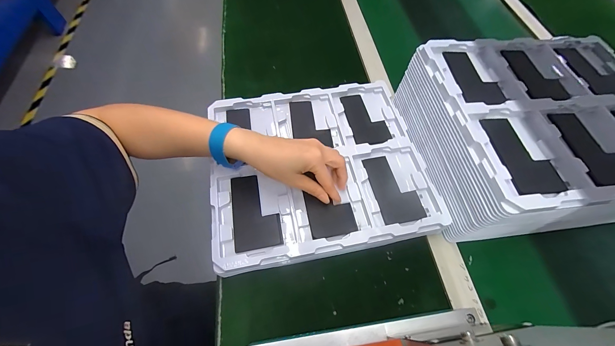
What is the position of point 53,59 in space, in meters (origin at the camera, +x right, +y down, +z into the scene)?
(-1.655, -0.739, 1.695)

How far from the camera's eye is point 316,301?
0.337 metres

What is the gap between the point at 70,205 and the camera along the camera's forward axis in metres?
0.211

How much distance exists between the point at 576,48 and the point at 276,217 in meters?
0.561

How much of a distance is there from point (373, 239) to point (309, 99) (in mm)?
263

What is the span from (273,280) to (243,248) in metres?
0.062

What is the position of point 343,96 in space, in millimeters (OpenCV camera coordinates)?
(65, -138, 467)

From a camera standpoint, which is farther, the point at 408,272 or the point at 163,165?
the point at 163,165

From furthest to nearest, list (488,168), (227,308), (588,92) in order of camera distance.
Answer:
(588,92), (227,308), (488,168)

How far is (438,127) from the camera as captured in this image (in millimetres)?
373

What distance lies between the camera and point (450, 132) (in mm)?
353

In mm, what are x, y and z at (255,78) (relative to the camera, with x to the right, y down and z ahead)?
(-110, -200, 554)

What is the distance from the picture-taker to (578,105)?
0.359 m

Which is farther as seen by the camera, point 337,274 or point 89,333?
point 337,274

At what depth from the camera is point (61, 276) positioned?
0.179 metres

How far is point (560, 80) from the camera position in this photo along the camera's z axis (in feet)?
1.272

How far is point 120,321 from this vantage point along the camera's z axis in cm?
21.1

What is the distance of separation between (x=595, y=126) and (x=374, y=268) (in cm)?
34.8

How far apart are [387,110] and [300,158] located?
22.1cm

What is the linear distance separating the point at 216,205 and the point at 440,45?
1.339 ft

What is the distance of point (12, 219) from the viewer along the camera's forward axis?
17.3 centimetres

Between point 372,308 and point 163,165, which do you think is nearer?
point 372,308

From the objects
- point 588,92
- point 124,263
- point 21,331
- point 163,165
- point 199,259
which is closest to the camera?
point 21,331
